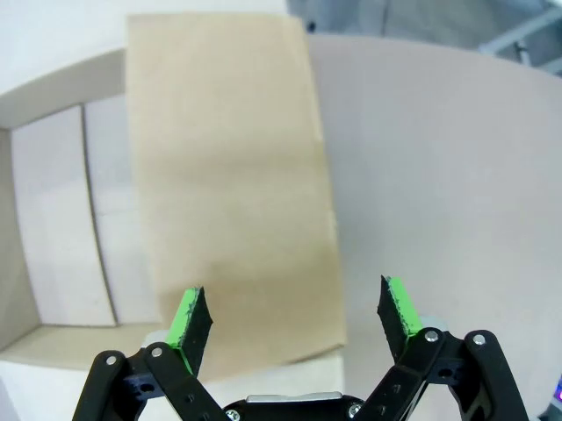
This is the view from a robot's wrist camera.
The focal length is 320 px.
1. Give me the range from the camera to the spot at pixel (334, 95).
The depth is 0.309 meters.
2. Please determine how far apart the spot at pixel (272, 325) and the spot at pixel (33, 174) are.
Estimated: 0.322 meters.
3. How far is the spot at pixel (173, 246) from where the picture was taken?
The camera is 0.177 meters from the spot at pixel (173, 246).
4. Between the spot at pixel (190, 408) and the spot at pixel (272, 325), which is at greater depth?
The spot at pixel (272, 325) is more distant.
5. Give me the depth of the spot at pixel (33, 174).
Maybe 0.294 meters.
6. If you measured from the camera, would the spot at pixel (85, 121) or the spot at pixel (301, 343) be closer?
The spot at pixel (301, 343) is the nearer one.
7. What's the distance between the spot at pixel (85, 121) and the spot at pixel (334, 95)?
0.269 meters
8. Taking depth into account, what's the distance between the spot at pixel (190, 408) and the spot at pixel (301, 343)?
Roughly 0.141 meters.
